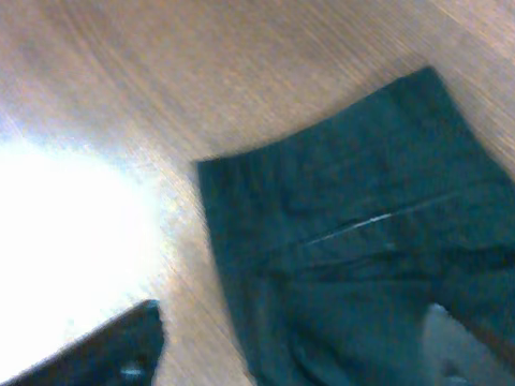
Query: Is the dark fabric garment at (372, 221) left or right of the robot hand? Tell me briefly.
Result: right
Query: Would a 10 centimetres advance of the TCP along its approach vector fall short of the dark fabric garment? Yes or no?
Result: Yes
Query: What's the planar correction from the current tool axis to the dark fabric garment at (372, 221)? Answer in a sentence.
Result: It's 6.5 centimetres right and 7.4 centimetres down in the gripper's frame.
